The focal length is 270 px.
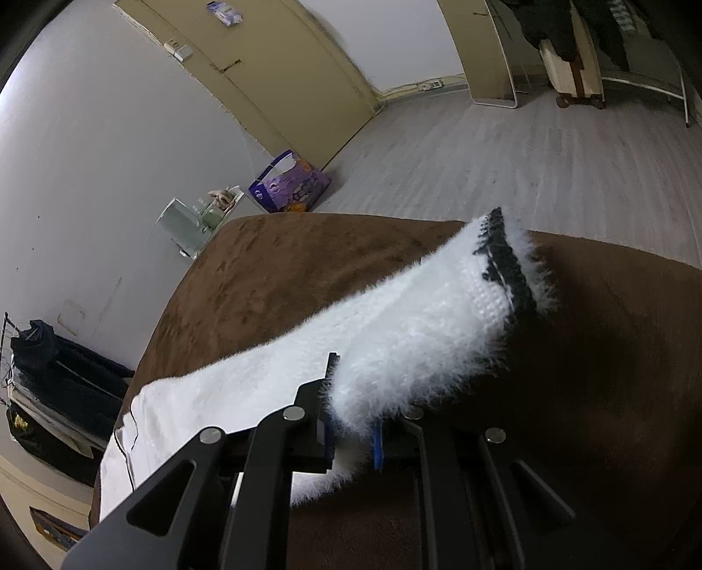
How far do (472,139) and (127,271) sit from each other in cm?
177.1

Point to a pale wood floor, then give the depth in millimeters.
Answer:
(504, 166), 780 millimeters

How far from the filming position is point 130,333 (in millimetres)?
1096

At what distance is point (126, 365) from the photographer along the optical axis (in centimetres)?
108.9

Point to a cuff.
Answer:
[504,259]

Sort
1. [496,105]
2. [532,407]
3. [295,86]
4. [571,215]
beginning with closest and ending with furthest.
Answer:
1. [532,407]
2. [571,215]
3. [496,105]
4. [295,86]

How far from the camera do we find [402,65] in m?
1.352

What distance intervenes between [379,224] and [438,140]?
3.800 feet

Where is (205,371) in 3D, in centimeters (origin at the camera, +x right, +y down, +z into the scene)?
(-15.7, 8.5, 25.6)

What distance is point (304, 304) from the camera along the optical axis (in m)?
0.237

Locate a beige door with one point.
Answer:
(272, 65)

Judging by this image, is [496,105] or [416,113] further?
[416,113]

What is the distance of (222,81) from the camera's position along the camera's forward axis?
1028 mm

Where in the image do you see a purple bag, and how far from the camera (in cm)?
[289,182], 122.6 cm

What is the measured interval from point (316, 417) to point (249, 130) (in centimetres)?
161.2

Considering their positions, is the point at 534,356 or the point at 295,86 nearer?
the point at 534,356

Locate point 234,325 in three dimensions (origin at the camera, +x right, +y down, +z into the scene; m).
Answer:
(-0.132, 0.037, 0.289)

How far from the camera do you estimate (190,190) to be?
1155 mm

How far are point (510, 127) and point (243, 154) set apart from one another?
137.0 centimetres

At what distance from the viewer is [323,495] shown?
131 mm

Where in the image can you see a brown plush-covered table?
(592, 373)

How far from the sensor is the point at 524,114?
862 mm
